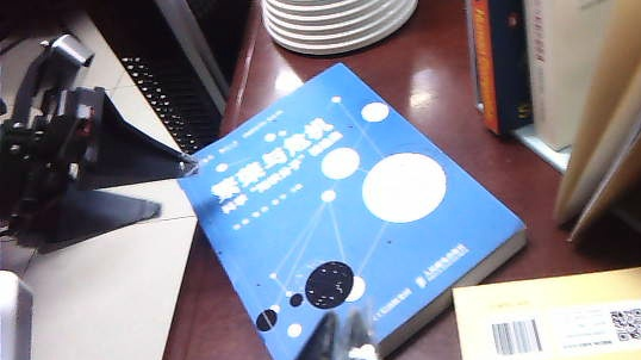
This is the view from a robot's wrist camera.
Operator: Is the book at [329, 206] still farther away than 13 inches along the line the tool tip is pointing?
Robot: No.
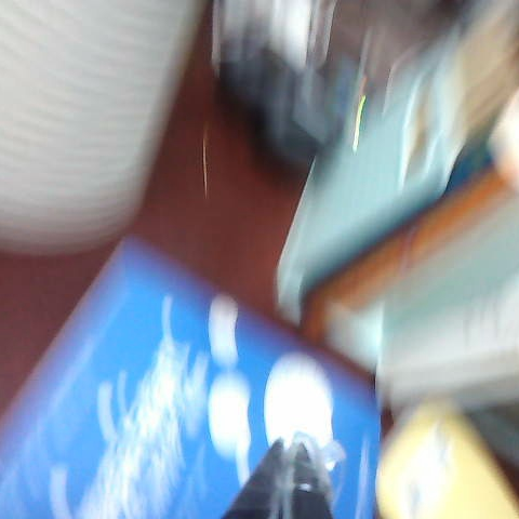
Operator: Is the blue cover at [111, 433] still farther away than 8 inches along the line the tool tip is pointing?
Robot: No.
